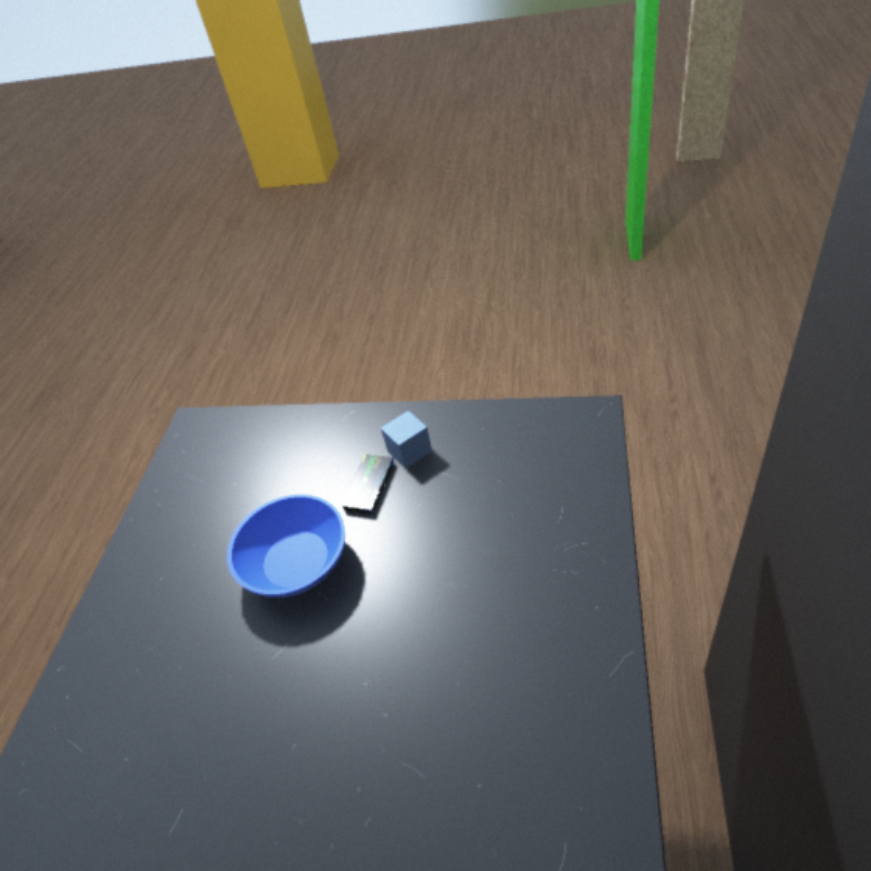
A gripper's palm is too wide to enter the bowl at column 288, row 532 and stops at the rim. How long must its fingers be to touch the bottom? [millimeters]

35 millimetres

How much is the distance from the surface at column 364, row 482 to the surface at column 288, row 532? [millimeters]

108 millimetres

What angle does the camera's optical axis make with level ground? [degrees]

46°

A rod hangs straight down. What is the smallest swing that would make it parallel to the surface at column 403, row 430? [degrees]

89°

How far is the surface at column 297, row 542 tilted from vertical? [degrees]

90°

